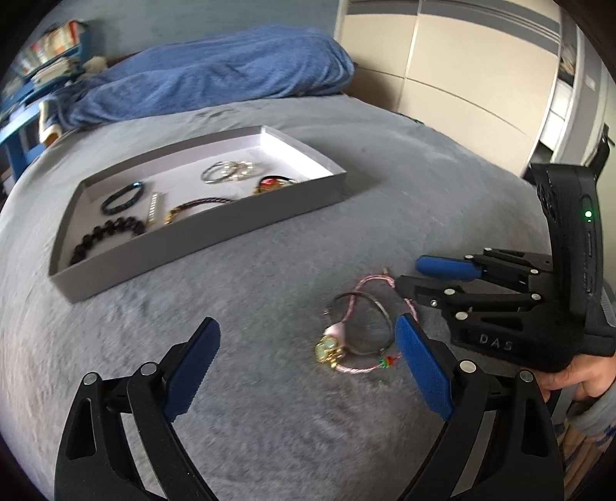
* **the gold charm located at (327, 351) depth (from camera):** 132 millimetres
* **spatial distance the grey tray located at (196, 232) to the point at (354, 195):** 181 millimetres
* **far object the blue blanket located at (216, 73) vs the grey tray located at (196, 232):** the blue blanket
* **sensor-to-point at (134, 243) distance:** 135 millimetres
* **the point at (455, 111) observed depth:** 937 millimetres
